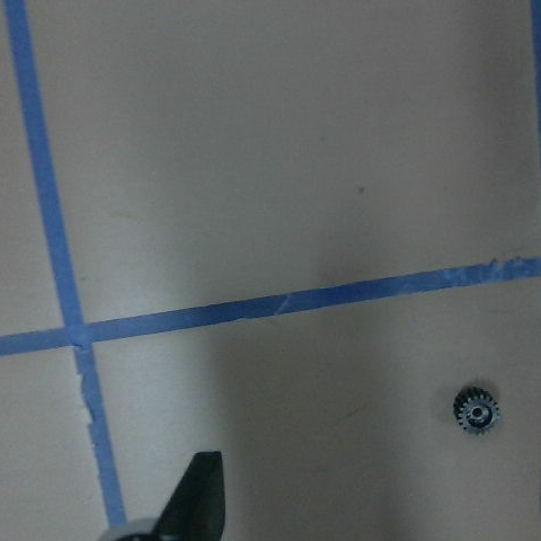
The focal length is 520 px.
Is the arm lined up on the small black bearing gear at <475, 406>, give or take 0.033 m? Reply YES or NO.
NO

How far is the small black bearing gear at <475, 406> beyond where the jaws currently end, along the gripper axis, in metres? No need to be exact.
0.11

